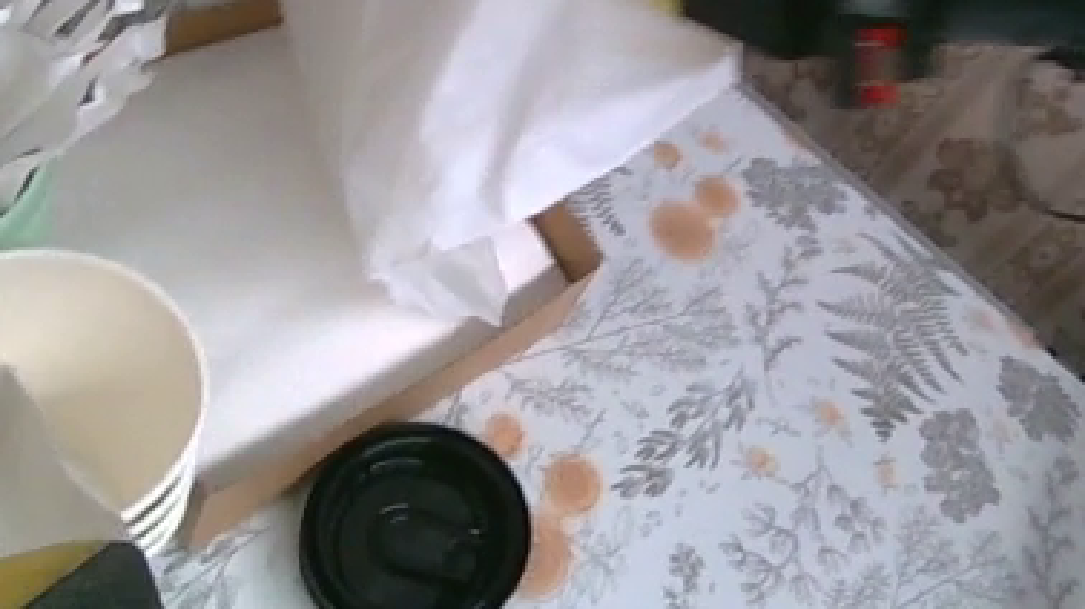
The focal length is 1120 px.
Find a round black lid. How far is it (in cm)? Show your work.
Pixel: (414, 521)
Edge pixels: (299, 540), (529, 540)
Size in the image = 529 - 299 = 230 px
Real size: about 9.0 cm
Distance = focal length * real size / size in the image = 1120 * 9.0 / 230 = 43.8 cm
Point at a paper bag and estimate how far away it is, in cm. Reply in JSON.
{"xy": [483, 64], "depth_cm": 32.8}
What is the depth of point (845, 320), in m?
0.661
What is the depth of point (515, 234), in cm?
53.7
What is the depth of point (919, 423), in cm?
63.8
